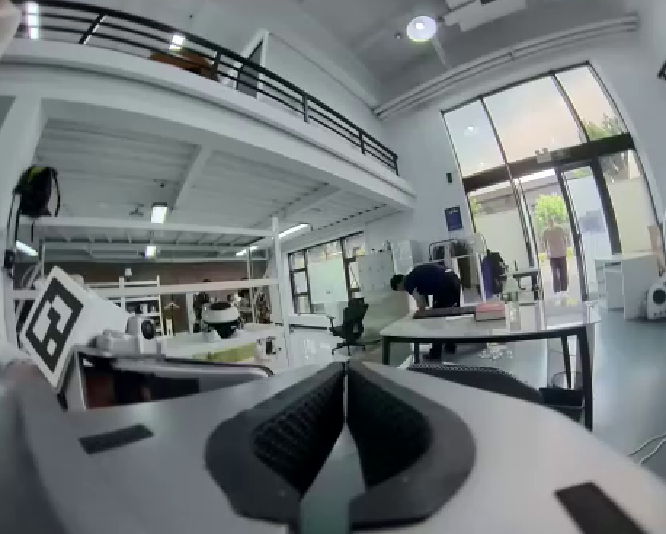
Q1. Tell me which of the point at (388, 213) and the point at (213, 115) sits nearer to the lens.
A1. point at (213, 115)

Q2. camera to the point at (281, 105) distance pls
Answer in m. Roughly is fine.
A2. 2.6

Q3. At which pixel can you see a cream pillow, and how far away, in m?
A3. Not in the image.

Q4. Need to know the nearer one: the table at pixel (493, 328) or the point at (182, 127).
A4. table at pixel (493, 328)

